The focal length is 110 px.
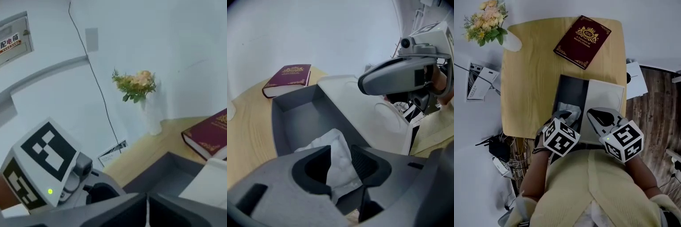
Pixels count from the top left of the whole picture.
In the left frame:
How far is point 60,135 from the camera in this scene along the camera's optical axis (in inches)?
5.47

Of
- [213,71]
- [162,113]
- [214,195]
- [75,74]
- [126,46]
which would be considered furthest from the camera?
[75,74]

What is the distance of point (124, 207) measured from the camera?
0.061 metres

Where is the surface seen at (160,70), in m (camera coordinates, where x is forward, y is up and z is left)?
(0.516, 0.223, -0.222)

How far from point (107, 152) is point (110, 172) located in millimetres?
492

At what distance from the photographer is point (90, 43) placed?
0.940 metres

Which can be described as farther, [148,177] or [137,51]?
[137,51]

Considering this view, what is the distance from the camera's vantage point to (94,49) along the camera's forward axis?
0.975 m

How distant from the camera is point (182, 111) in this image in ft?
1.567

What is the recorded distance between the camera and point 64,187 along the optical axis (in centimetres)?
11.2

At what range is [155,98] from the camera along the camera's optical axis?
611mm

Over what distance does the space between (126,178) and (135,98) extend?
310 millimetres

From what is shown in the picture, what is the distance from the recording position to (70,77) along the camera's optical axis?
939mm

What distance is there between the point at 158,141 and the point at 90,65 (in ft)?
2.873

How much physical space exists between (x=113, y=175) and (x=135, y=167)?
0.094 metres

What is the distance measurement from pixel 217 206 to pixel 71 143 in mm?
193

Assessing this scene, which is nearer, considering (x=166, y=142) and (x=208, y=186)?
(x=208, y=186)

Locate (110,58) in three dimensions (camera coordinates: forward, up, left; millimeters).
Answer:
(868, 424, 38)

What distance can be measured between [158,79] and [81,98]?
62.9 centimetres

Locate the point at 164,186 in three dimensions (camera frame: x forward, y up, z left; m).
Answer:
(0.198, -0.166, -0.109)

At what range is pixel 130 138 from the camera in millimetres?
1038

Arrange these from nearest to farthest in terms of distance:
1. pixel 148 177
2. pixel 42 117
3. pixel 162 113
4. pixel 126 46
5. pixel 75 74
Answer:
pixel 148 177, pixel 162 113, pixel 126 46, pixel 42 117, pixel 75 74

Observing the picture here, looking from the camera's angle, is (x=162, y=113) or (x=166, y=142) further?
(x=162, y=113)
